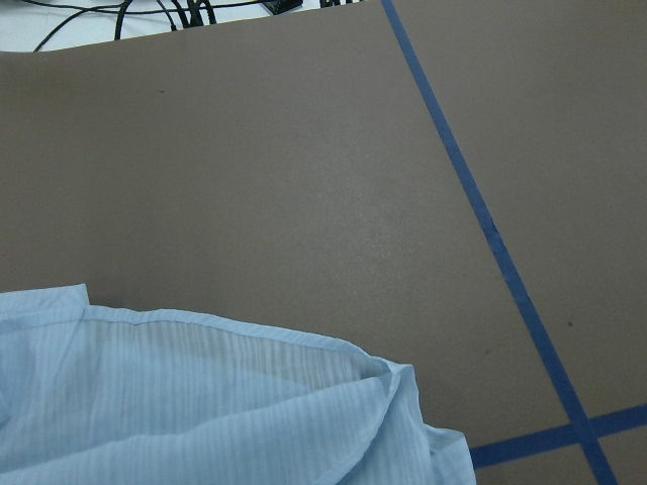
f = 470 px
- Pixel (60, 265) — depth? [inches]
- 12.2 in
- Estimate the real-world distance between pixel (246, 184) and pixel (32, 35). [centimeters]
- 47.3 cm
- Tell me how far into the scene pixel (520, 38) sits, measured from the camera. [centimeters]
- 41.7 cm
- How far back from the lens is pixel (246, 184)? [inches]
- 13.4 in
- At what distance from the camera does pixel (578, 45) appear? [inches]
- 16.2 in
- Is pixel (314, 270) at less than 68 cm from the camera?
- yes
